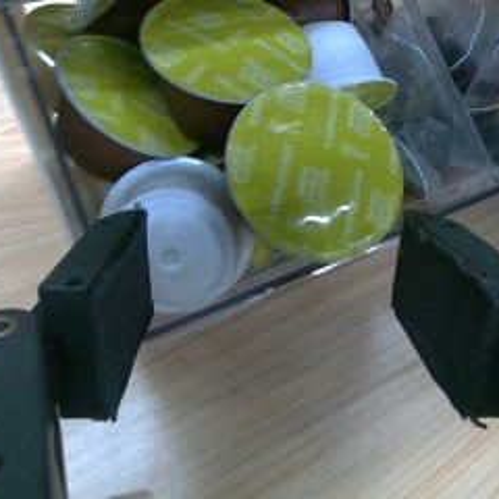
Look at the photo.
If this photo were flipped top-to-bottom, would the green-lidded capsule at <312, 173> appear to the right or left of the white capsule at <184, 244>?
Right
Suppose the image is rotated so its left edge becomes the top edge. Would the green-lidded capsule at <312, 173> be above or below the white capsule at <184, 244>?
Below
